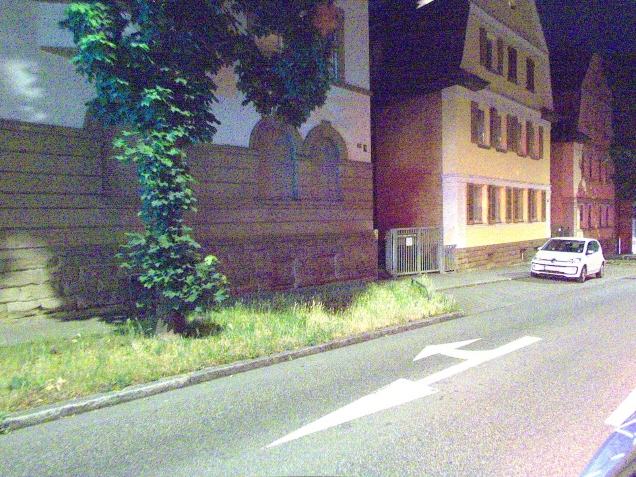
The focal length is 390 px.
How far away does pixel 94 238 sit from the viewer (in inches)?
265

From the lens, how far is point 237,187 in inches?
338

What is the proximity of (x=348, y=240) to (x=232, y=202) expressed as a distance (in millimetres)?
3608

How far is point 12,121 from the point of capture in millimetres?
5927

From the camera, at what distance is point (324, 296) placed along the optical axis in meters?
7.74

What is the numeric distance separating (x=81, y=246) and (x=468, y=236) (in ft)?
42.8

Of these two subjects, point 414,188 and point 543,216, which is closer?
point 414,188

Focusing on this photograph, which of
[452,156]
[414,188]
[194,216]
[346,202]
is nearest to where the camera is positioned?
[194,216]

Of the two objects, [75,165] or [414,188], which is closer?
[75,165]

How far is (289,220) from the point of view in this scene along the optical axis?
953 centimetres

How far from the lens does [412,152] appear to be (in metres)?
16.1

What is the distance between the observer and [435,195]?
1547 centimetres

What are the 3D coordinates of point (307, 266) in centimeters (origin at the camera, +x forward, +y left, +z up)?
(984, 28, -68)

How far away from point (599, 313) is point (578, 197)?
18746 mm

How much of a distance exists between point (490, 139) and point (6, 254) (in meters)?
16.2

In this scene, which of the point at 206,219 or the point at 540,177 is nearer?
the point at 206,219

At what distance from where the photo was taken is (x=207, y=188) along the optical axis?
8.06m

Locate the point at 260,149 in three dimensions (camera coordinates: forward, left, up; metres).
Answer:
(9.06, 1.33, 1.97)

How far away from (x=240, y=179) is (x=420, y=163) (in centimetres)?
944

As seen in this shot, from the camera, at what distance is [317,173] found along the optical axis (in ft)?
33.8

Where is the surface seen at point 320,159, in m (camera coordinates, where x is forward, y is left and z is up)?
(10.36, -0.06, 2.00)

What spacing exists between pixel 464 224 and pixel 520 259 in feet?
16.7

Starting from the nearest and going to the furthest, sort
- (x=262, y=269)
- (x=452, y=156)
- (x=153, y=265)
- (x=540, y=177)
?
(x=153, y=265)
(x=262, y=269)
(x=452, y=156)
(x=540, y=177)
